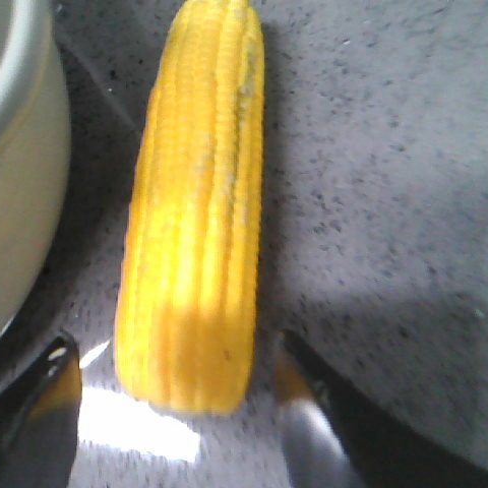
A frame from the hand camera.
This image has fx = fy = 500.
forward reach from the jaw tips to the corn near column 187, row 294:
43 mm
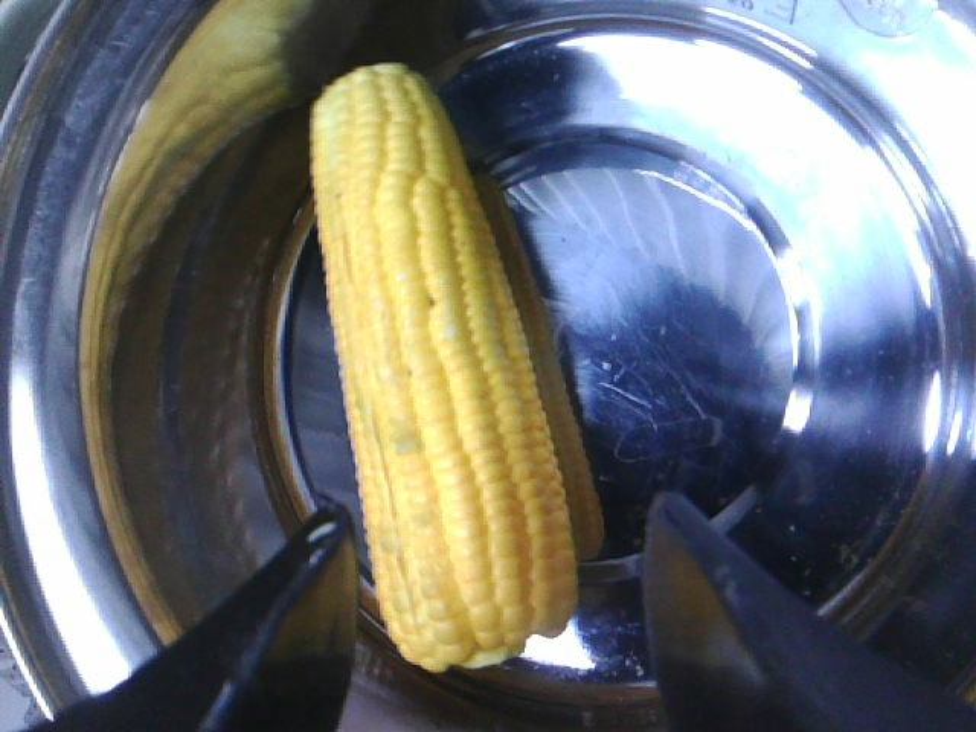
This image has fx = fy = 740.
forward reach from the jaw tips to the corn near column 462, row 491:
46 mm
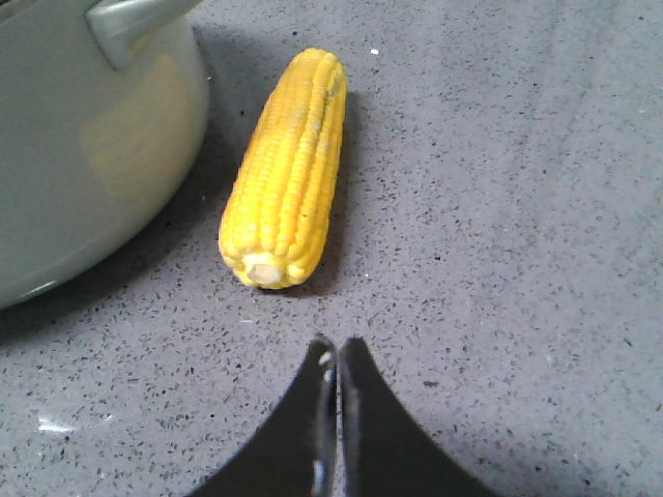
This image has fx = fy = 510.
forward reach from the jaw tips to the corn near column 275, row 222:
107 mm
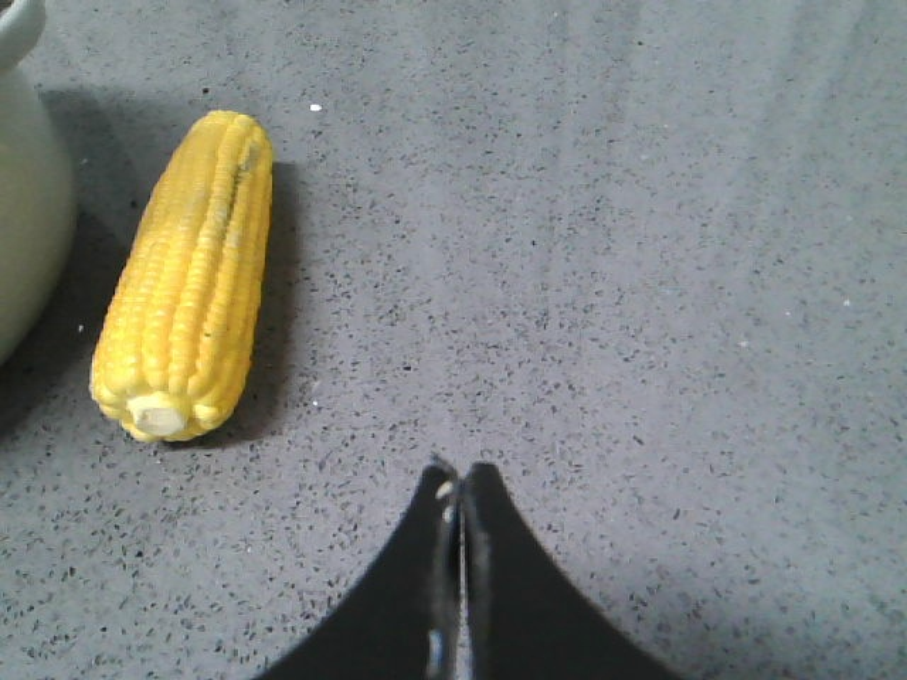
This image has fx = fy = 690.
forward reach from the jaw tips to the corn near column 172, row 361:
104 mm
